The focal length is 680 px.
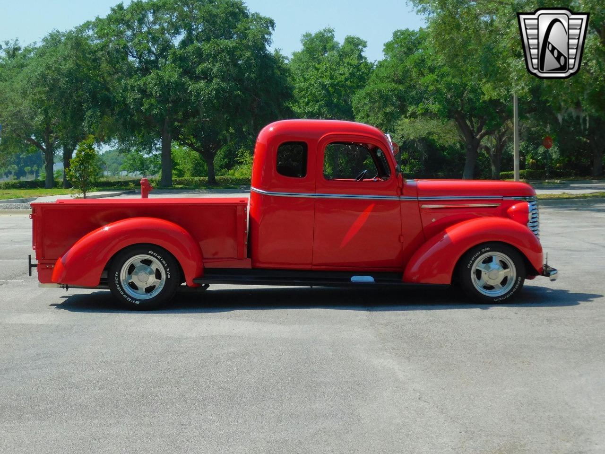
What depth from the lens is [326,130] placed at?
26.9 ft

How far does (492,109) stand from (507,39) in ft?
63.6

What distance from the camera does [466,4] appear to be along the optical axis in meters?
27.4

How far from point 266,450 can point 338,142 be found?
16.1 feet

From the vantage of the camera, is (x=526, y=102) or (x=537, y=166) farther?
(x=537, y=166)

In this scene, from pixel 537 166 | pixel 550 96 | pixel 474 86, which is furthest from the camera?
pixel 537 166

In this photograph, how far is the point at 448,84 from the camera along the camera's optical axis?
142 ft

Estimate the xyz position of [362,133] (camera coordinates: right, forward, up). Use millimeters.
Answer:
(733, 8273, 1141)

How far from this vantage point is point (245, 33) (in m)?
47.2

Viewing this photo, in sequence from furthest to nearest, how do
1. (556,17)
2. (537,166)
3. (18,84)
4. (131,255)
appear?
(537,166), (18,84), (556,17), (131,255)

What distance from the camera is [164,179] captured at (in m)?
51.6

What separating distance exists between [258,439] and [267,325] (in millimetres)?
3078

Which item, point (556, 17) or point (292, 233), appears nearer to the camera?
point (292, 233)

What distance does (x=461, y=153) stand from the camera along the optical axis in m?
65.1

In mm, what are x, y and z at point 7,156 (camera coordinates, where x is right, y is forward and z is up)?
(-27555, 63625, 6607)

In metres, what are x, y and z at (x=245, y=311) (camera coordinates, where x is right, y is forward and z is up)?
(-0.67, 7.92, -0.99)

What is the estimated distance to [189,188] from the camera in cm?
4728

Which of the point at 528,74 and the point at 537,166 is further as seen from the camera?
the point at 537,166

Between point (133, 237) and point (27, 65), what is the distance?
58642 mm

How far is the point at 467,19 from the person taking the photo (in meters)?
27.4

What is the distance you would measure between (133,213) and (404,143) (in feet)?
165

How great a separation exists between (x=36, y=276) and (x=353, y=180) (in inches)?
221

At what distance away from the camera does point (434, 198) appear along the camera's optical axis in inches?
326
